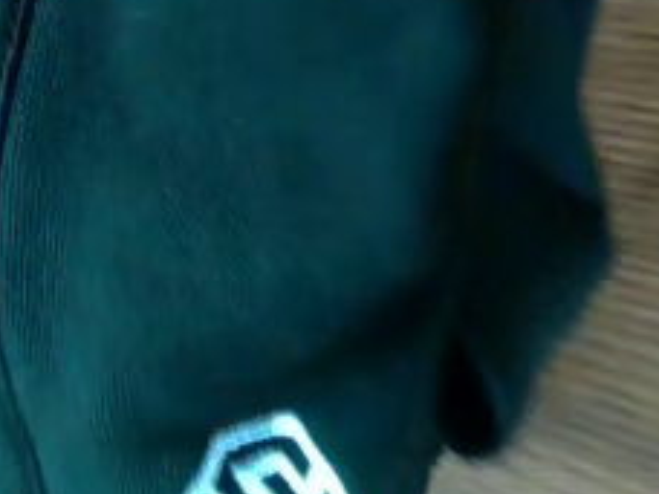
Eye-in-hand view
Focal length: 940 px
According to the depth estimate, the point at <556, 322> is 13 cm from the camera.
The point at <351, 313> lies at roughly 10 cm from the camera.
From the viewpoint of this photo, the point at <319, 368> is 11 cm away.
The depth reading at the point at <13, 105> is 11 cm.
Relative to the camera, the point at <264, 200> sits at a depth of 10 cm.
